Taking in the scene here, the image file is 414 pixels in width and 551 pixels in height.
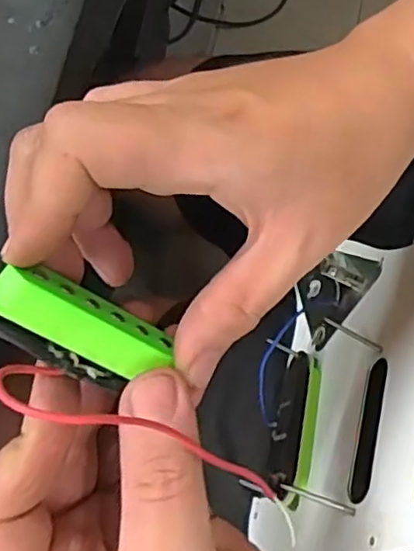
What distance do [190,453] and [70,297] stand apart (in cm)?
6.4

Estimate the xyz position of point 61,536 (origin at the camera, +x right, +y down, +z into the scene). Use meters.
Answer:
(-0.044, 0.081, 0.224)

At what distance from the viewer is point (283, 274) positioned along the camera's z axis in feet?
0.705

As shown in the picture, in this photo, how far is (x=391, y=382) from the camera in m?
0.311

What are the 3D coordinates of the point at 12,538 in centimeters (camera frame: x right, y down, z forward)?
(-5.5, 7.5, 20.9)

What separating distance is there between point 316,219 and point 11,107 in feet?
0.530

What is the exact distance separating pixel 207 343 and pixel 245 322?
0.049ft

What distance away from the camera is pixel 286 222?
0.683 ft

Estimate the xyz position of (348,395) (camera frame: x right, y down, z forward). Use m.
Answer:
(0.080, 0.064, 0.338)

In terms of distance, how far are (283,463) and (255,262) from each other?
0.549ft

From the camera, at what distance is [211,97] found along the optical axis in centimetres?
19.6

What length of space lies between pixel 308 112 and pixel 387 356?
0.169 metres

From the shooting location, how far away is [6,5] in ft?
0.920

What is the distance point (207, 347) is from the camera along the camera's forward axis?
0.713ft

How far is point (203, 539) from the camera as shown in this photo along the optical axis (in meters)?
0.202

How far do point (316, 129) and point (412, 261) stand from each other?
0.158 metres

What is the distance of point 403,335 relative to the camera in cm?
31.2

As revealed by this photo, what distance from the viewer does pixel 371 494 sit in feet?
0.965
